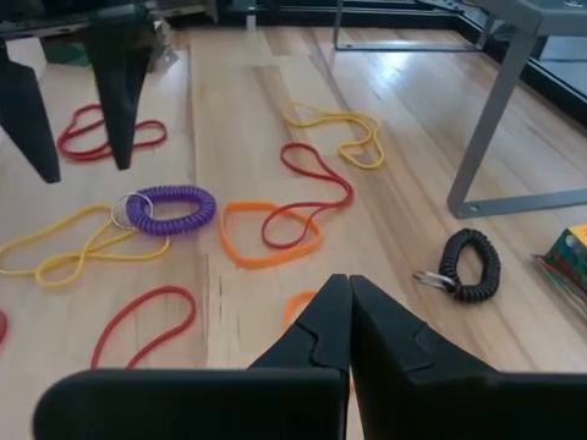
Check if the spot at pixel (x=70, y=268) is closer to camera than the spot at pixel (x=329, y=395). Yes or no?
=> no
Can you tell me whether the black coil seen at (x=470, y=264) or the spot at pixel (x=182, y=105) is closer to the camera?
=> In the depth comparison of the black coil seen at (x=470, y=264) and the spot at pixel (x=182, y=105), the closer one is the black coil seen at (x=470, y=264).
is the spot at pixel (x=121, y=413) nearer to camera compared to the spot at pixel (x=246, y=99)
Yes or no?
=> yes
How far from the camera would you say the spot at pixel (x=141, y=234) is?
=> Looking through the camera, the spot at pixel (x=141, y=234) is about 247 mm away.
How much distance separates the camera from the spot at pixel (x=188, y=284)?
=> The spot at pixel (x=188, y=284) is at a depth of 221 mm.
